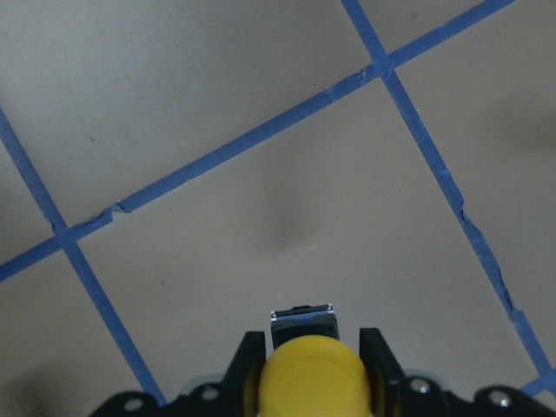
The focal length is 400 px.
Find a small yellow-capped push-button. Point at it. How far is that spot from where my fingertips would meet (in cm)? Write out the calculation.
Where the fingertips would meet: pixel (309, 355), depth ≈ 16.0 cm
Small yellow-capped push-button: pixel (314, 377), depth ≈ 13.7 cm
Forward = object depth − fingertip depth = 13.7 − 16.0 = -2.3 cm
Right of the fingertips ≈ 0.0 cm
Down from the fingertips ≈ -0.1 cm
Distance = √(forward² + right² + down²) = √((-2.3)² + 0.0² + (-0.1)²) = 2.3 cm
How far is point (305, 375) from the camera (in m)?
0.14
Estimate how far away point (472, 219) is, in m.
0.27
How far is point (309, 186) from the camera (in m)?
0.27
